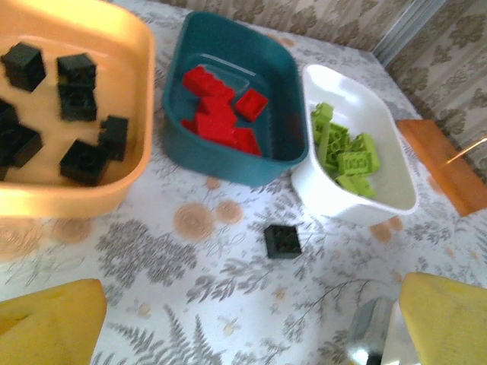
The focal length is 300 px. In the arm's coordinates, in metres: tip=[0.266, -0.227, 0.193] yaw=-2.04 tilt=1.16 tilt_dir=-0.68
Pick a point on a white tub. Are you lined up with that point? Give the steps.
White tub: at (335, 208)
Spot straight below the gripper: (152, 361)
Offset right in the image ≈ 0.174 m
Offset up in the image ≈ 0.158 m
Image right, in the arm's axes = (cos(yaw), sin(yaw)) = (cos(-2.04), sin(-2.04)) = (-0.452, -0.892)
Image up, in the arm's axes = (-sin(yaw), cos(yaw)) = (0.892, -0.452)
Move = offset right * image right + offset up * image up = 0.174 * (-0.452, -0.892) + 0.158 * (0.892, -0.452) = (0.062, -0.227) m
New position = tip + move = (0.266, -0.227) + (0.062, -0.227) = (0.328, -0.454) m
Length of the move = sqrt(0.062^2 + (-0.227)^2) = 0.235 m
Lined up (within 0.02 m)? 0.235 >= 0.02, so no
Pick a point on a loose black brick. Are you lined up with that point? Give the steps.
Loose black brick: at (282, 241)
Spot straight below the gripper: (152, 361)
Offset right in the image ≈ 0.107 m
Offset up in the image ≈ 0.108 m
Image right, in the arm's axes = (cos(yaw), sin(yaw)) = (cos(-2.04), sin(-2.04)) = (-0.452, -0.892)
Image up, in the arm's axes = (-sin(yaw), cos(yaw)) = (0.892, -0.452)
Move = offset right * image right + offset up * image up = 0.107 * (-0.452, -0.892) + 0.108 * (0.892, -0.452) = (0.048, -0.144) m
New position = tip + move = (0.266, -0.227) + (0.048, -0.144) = (0.314, -0.371) m
Length of the move = sqrt(0.048^2 + (-0.144)^2) = 0.152 m
Lined up (within 0.02 m)? 0.152 >= 0.02, so no
